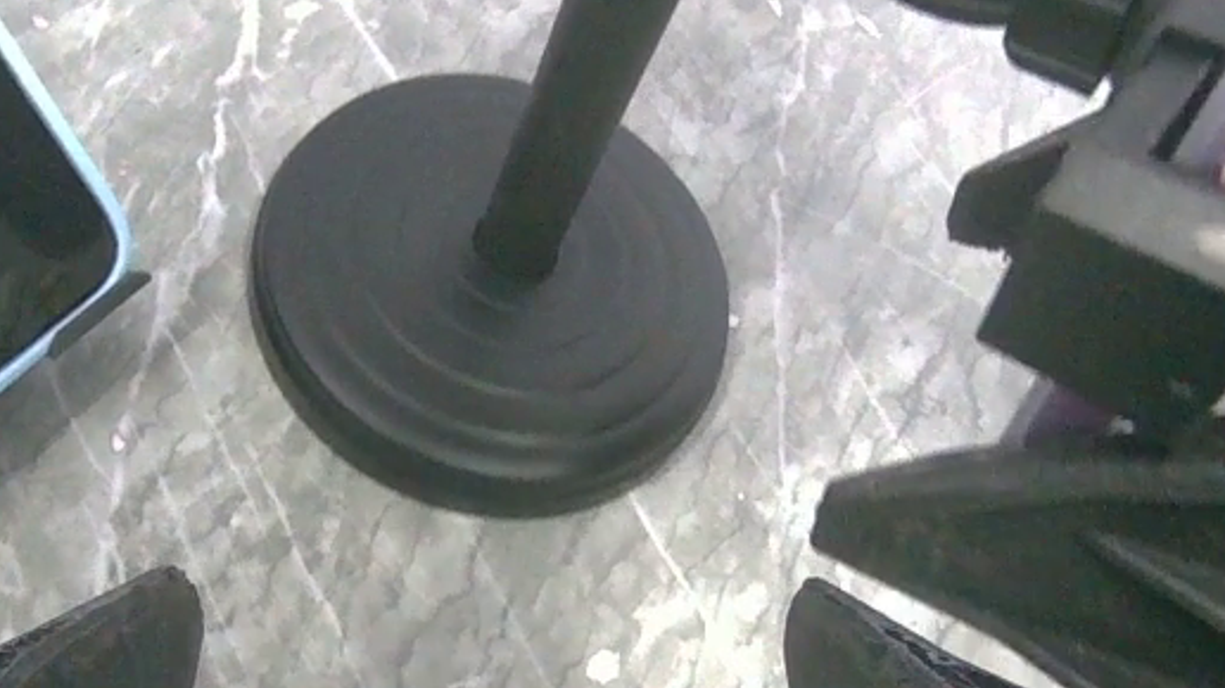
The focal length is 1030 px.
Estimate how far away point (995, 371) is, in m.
0.279
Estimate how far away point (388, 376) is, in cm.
21.5
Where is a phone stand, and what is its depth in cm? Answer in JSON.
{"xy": [494, 330], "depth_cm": 22.3}
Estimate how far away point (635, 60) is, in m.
0.176
